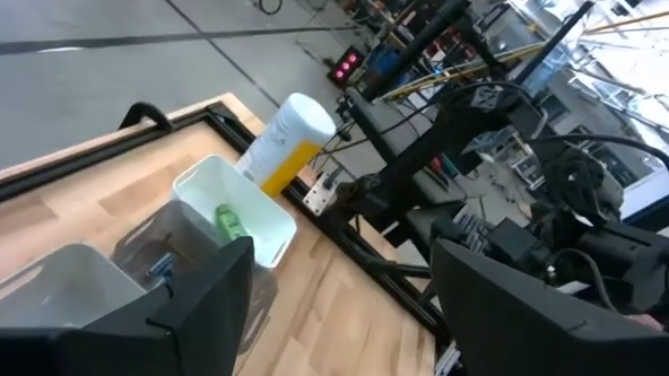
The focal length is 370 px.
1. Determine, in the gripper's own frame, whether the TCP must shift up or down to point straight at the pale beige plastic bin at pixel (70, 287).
Down
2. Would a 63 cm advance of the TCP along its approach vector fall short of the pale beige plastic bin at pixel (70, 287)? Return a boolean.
False
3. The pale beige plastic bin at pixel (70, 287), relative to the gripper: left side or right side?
left
